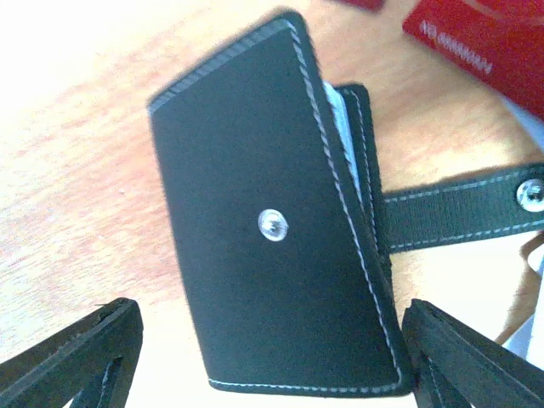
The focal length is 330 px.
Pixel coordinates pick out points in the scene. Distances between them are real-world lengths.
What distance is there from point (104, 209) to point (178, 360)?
7.4 centimetres

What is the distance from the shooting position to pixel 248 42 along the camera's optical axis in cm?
8.7

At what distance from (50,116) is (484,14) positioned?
0.582 feet

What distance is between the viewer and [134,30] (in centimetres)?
13.9

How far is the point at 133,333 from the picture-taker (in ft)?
0.321

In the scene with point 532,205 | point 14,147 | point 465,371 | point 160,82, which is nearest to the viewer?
point 465,371

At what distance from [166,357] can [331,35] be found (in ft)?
0.484

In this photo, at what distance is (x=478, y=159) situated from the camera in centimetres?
11.1

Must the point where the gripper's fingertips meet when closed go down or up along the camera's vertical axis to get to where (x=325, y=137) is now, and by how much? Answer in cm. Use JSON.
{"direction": "up", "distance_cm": 4.9}

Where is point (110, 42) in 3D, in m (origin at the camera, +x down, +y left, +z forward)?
(-0.068, 0.068, 0.142)

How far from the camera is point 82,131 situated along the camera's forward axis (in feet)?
0.485

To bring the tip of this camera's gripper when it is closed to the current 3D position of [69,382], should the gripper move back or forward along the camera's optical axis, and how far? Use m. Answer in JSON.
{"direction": "back", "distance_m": 0.026}

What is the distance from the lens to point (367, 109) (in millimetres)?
114

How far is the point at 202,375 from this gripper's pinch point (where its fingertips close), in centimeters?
6.7

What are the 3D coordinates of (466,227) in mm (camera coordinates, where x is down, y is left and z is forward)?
(9, -67, 112)

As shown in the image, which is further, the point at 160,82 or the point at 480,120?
the point at 160,82

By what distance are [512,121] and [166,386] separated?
17.0 cm

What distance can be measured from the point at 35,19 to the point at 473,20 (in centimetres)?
18.0

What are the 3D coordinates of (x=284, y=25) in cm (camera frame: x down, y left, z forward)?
(-4.3, -0.4, 8.0)

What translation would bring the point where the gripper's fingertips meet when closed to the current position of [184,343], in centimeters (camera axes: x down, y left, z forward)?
(2.7, 3.7, 4.7)

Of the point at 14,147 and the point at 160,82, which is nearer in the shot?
the point at 160,82

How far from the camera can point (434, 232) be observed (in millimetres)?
114

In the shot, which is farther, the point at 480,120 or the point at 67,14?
the point at 67,14

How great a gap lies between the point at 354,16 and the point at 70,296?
0.170 metres

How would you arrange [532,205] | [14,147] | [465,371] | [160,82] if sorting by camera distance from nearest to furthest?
1. [465,371]
2. [532,205]
3. [160,82]
4. [14,147]

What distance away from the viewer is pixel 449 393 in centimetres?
7.9

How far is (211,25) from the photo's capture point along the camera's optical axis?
0.429ft
